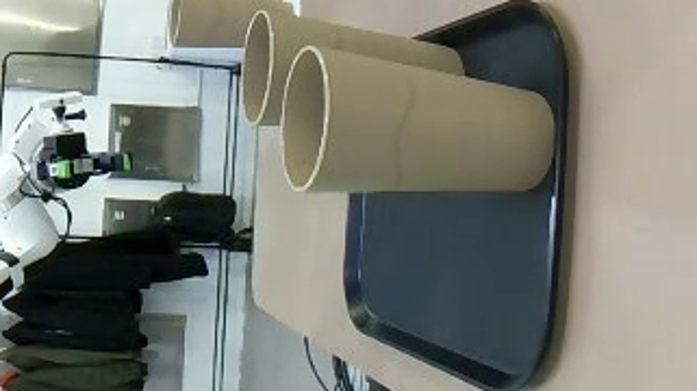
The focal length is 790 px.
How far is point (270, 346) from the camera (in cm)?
405.8
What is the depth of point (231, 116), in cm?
436.0
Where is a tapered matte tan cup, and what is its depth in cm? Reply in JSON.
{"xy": [372, 124], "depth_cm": 42.1}
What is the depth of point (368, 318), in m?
0.74
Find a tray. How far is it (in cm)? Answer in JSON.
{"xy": [450, 270], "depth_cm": 60.1}
